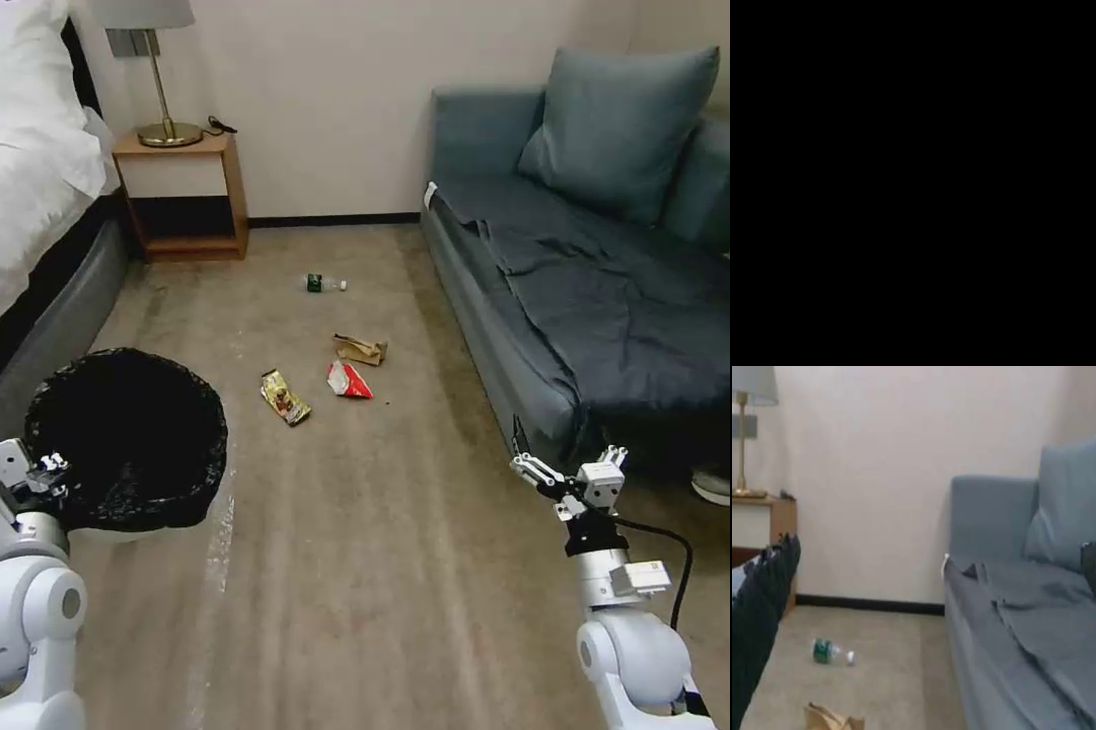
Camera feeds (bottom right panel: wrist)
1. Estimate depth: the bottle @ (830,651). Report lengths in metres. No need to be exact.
1.30 metres.
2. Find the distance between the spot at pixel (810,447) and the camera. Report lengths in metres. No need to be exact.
1.83 metres.
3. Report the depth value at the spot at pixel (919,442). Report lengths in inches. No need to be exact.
72 inches.
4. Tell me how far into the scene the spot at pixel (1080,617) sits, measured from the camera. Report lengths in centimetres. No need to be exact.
76 centimetres.
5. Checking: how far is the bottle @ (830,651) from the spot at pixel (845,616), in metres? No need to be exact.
0.48 metres.
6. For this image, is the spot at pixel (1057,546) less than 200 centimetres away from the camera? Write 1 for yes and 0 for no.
1
